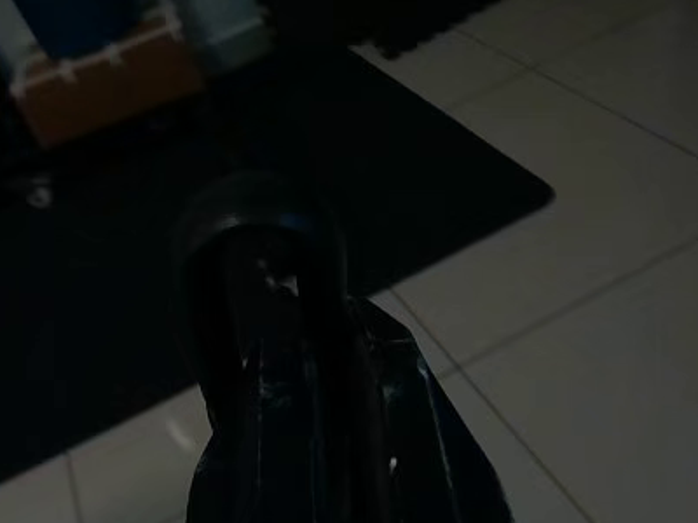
the spot at [526, 321] distance from lens (inches): 39.2
depth to the spot at [44, 81] (inches): 50.4
distance camera to the spot at [651, 232] (inches): 42.1
the spot at [641, 145] distance from viewpoint (inches): 47.7
the spot at [4, 511] camera range (inches): 37.1
viewer distance to the spot at [543, 210] (inches): 45.0
the spot at [480, 230] camera distance (inches): 44.8
